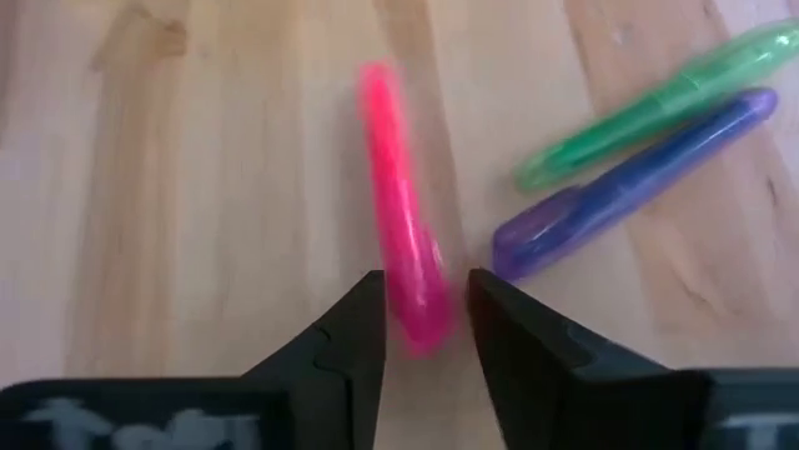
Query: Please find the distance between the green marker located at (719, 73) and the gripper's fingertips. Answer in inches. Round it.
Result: 4 in.
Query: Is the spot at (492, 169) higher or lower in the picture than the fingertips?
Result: Higher.
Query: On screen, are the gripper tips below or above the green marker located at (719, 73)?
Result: Below.
